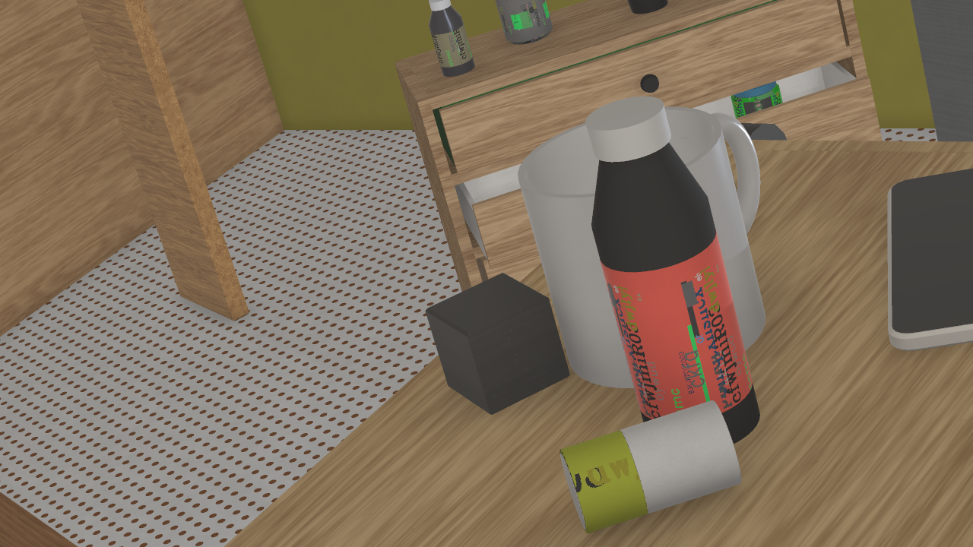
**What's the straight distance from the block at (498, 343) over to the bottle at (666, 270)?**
About 0.120 metres, straight-line.

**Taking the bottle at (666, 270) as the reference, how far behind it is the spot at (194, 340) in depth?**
3.467 metres farther.

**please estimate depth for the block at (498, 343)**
It's about 0.957 metres away.

